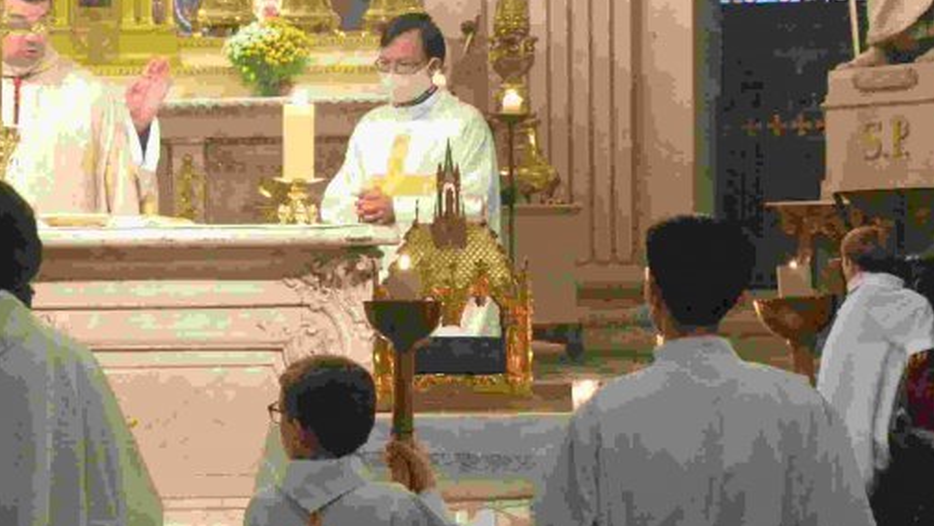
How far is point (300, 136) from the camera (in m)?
8.195
